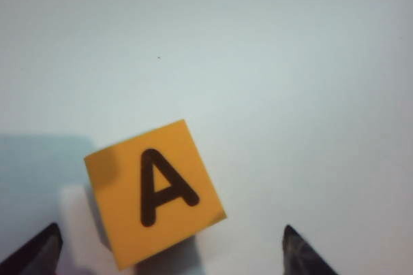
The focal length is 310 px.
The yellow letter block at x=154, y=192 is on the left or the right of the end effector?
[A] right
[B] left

B

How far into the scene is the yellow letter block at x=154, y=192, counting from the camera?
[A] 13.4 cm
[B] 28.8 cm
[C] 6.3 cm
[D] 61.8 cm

A

